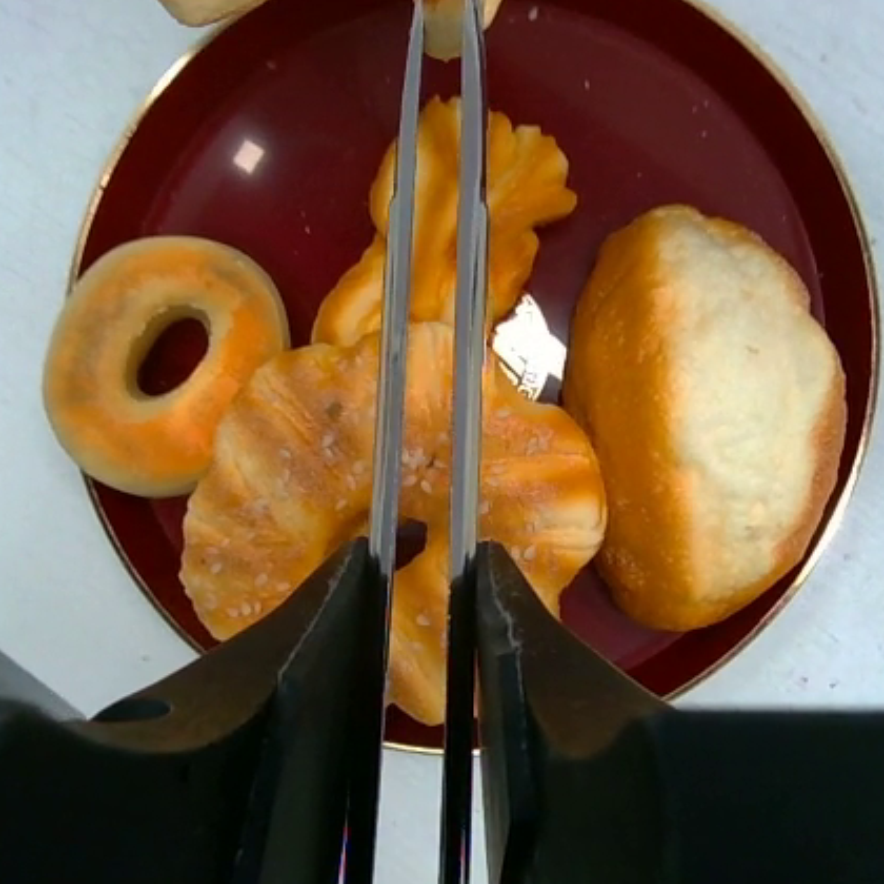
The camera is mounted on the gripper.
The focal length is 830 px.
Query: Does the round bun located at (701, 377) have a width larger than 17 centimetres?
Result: Nope
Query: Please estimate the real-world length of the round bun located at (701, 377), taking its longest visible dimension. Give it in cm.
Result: Approx. 14.2 centimetres
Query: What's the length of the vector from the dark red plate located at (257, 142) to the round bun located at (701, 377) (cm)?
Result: Approx. 20.3 centimetres
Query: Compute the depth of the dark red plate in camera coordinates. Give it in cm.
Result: Approx. 33.3 centimetres
